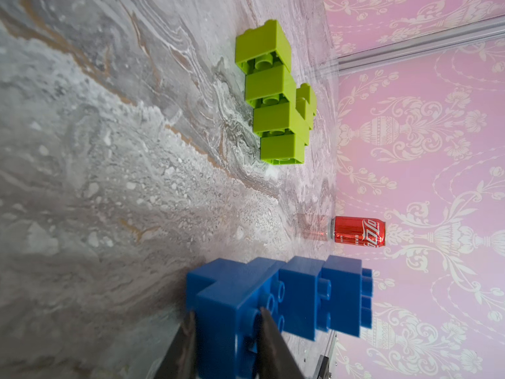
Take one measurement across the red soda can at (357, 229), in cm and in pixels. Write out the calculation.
Actual size ≈ 6.3 cm
Edges: (356, 244), (359, 217)
Apparent size = √((359 - 356)² + (244 - 217)²) = 27 px
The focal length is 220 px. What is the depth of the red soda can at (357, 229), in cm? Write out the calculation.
Distance = focal length · actual size / apparent size = 220 · 6.3 / 27 = 51.3 cm
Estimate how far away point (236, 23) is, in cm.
16.4
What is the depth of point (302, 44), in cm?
31.8
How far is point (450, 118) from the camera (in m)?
0.577
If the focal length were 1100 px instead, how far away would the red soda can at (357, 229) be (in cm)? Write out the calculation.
Distance = focal length · actual size / apparent size = 1100 · 6.3 / 27 = 256.7 cm
